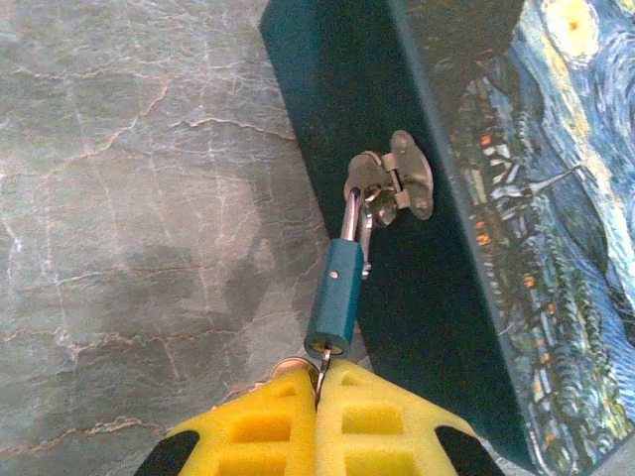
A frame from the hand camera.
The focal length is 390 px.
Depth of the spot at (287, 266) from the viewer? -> 0.150m.
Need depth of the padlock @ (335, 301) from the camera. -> 0.084m.
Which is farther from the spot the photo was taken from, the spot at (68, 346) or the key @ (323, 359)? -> The spot at (68, 346).
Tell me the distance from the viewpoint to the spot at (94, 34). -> 0.131m.
